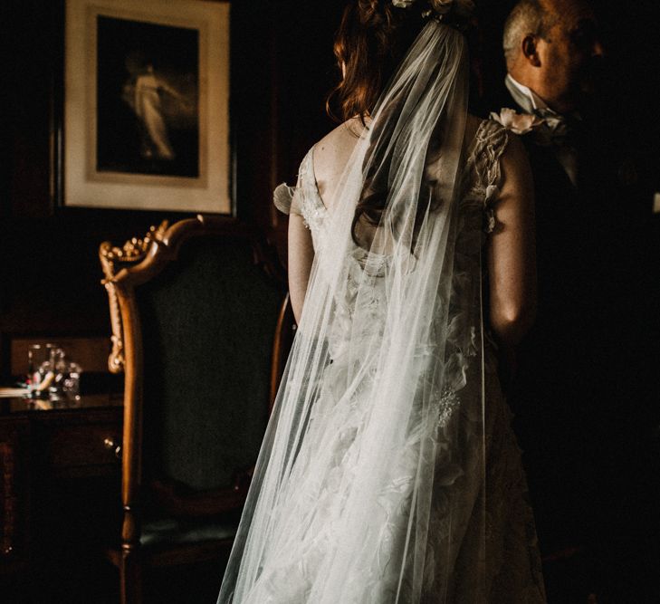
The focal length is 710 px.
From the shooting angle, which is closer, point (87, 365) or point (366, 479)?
point (366, 479)

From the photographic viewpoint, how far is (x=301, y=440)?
4.98 ft

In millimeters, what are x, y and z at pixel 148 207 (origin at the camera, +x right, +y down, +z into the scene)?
(-716, -372, 2807)

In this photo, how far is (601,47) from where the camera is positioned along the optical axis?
7.06 feet

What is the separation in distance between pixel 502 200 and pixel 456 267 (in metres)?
0.15

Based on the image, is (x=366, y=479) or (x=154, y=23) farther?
(x=154, y=23)

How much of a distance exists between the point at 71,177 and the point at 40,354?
72 cm

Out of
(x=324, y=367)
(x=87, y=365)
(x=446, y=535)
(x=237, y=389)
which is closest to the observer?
(x=446, y=535)

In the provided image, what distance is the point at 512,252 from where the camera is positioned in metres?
1.30

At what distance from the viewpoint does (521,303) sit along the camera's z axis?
1321 millimetres

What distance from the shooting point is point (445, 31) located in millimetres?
1371

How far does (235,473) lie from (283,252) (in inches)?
55.3

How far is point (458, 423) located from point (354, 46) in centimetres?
75

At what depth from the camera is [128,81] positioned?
109 inches

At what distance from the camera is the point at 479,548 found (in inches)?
49.4

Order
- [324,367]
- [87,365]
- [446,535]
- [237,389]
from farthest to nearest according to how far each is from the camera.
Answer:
[87,365]
[237,389]
[324,367]
[446,535]

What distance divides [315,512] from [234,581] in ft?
1.07

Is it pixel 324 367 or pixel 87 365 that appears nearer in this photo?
pixel 324 367

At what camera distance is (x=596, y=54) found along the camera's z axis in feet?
6.96

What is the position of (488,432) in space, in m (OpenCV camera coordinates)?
(0.30, 0.24, 1.33)

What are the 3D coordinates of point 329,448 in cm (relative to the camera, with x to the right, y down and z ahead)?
(0, 28, 135)

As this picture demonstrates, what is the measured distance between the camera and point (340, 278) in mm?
1385

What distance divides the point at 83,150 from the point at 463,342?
1928mm
